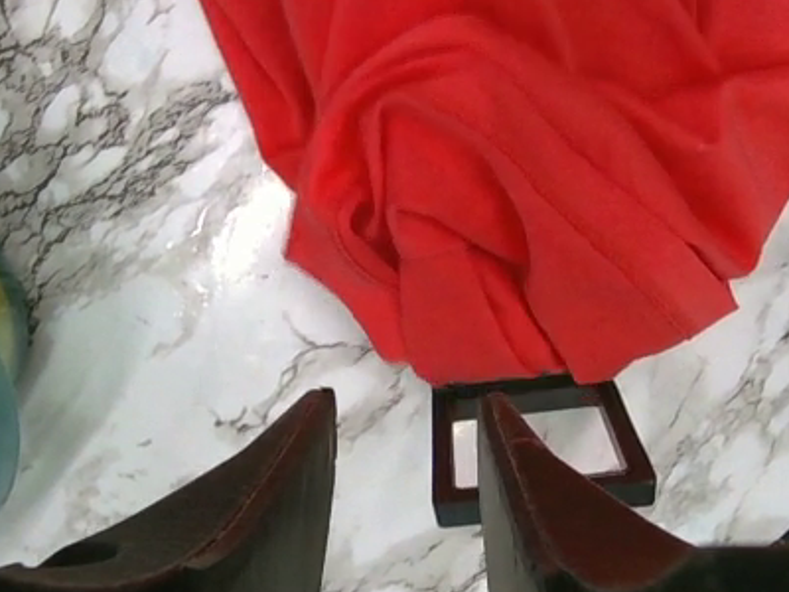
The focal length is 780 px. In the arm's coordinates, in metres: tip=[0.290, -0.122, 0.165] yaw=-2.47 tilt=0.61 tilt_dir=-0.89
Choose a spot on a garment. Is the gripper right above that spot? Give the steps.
Garment: pixel (547, 66)
Going straight down, the gripper lands at: (420, 287)
Gap right in the picture ~ 0.038 m
Gap up in the picture ~ 0.067 m
Picture right, in the arm's axes = (cos(yaw), sin(yaw)) = (cos(-2.47), sin(-2.47)) = (-0.783, -0.622)
Picture up, in the arm's axes = (-sin(yaw), cos(yaw)) = (0.622, -0.783)
Move = gap right * picture right + gap up * picture up = 0.038 * (-0.783, -0.622) + 0.067 * (0.622, -0.783) = (0.012, -0.076) m
Target = tip + move = (0.290, -0.122) + (0.012, -0.076) = (0.302, -0.198) m
Distance to move = sqrt(0.012**2 + (-0.076)**2) = 0.077 m
Lined up (within 0.02 m)? 0.077 >= 0.02, so no
